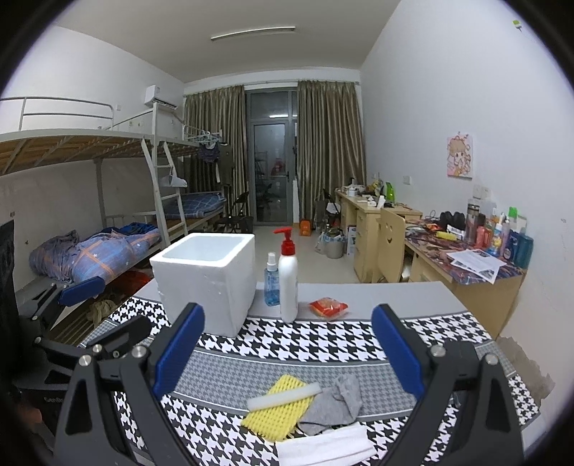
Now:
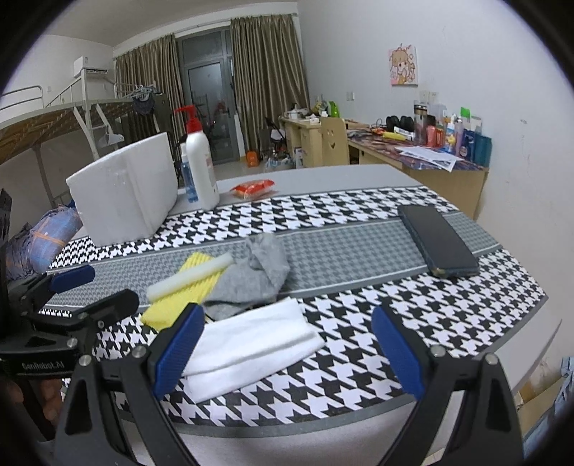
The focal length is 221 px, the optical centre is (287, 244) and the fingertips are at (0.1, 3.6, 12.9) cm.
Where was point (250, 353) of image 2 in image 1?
[330, 458]
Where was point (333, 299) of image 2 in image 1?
[385, 424]
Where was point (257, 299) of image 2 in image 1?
[339, 424]
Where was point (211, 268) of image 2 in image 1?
[304, 394]
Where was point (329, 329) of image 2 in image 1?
[380, 443]
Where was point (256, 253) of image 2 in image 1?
[345, 394]
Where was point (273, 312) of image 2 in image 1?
[348, 433]
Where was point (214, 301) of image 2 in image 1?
[308, 422]
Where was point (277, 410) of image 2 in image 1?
out of view
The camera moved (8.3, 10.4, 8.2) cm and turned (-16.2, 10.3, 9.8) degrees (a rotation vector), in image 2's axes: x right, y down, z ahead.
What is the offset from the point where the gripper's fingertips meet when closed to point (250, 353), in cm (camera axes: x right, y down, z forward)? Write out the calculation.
In image 1: (330, 458)
Lens distortion: too large to triangulate
Depth ≈ 16.1 cm
Right of the camera ≈ -3.0 cm
Down from the camera ≈ 8.8 cm
From the fingertips = (right, down, depth) − fingertips = (-3.0, 8.8, 16.1) − (0.1, 3.6, 12.9) = (-3.1, 5.2, 3.2) cm
Between the fingers? no
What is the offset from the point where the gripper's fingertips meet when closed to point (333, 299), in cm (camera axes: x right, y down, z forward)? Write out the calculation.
In image 1: (385, 424)
Lens distortion: too large to triangulate
Depth ≈ 20.5 cm
Right of the camera ≈ 4.4 cm
Down from the camera ≈ 5.4 cm
From the fingertips = (right, down, depth) − fingertips = (4.4, 5.4, 20.5) − (0.1, 3.6, 12.9) = (4.3, 1.8, 7.6) cm
Between the fingers? no
